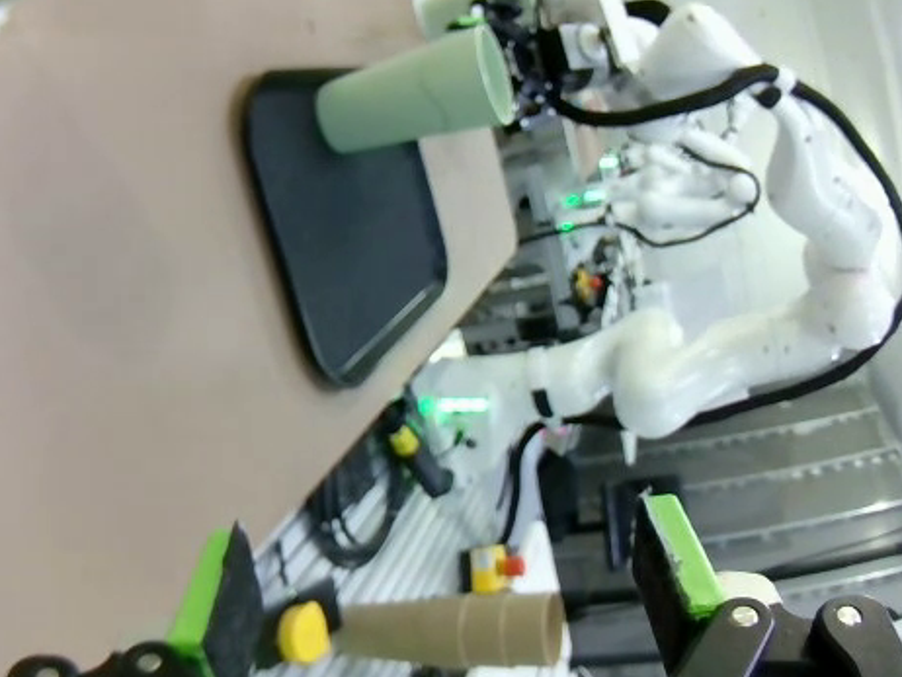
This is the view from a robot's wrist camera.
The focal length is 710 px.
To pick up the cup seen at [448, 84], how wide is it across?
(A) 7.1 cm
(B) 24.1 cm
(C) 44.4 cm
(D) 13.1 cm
A
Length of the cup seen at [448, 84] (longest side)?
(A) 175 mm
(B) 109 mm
A
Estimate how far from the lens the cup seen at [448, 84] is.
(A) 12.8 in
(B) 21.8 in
B
